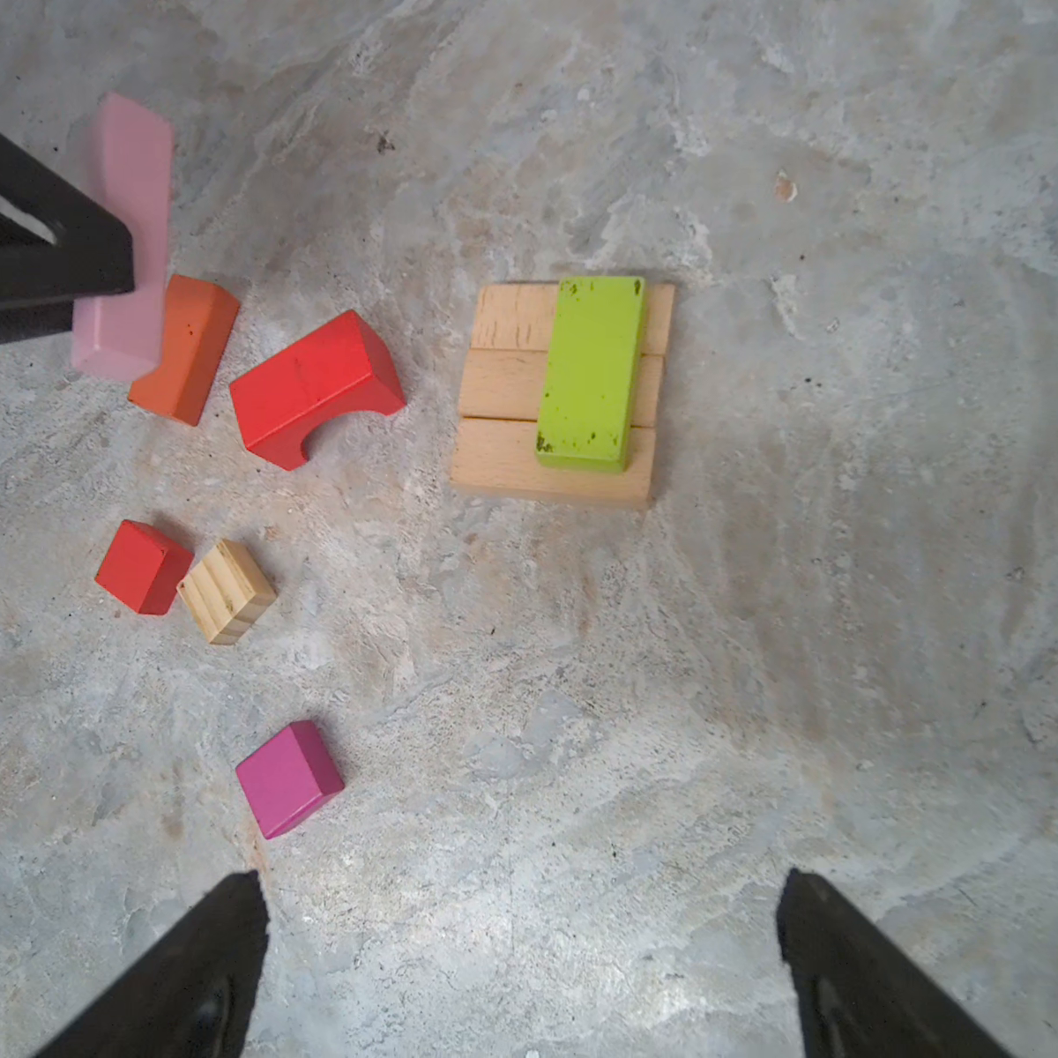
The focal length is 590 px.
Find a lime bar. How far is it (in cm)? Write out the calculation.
Location: (580, 420)
Opposite edges: (578, 468), (603, 277)
Size in pixels = √((603 - 578)² + (468 - 277)²) = 193 px
Real size ≈ 6.3 cm
Distance from the camera = focal length × real size / size in pixels = 590 × 6.3 / 193 = 19.3 cm
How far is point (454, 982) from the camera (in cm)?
21.4
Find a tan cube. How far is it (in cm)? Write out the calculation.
Location: (227, 592)
Opposite edges: (197, 564), (253, 622)
Size in pixels = √((253 - 197)² + (622 - 564)²) = 81 px
Real size ≈ 3.3 cm
Distance from the camera = focal length × real size / size in pixels = 590 × 3.3 / 81 = 24.0 cm
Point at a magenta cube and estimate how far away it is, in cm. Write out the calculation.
Location: (286, 777)
Opposite edges: (247, 798), (330, 757)
Size in pixels = √((330 - 247)² + (798 - 757)²) = 93 px
Real size ≈ 3.4 cm
Distance from the camera = focal length × real size / size in pixels = 590 × 3.4 / 93 = 21.6 cm
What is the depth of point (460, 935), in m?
0.216
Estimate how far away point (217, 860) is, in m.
0.247
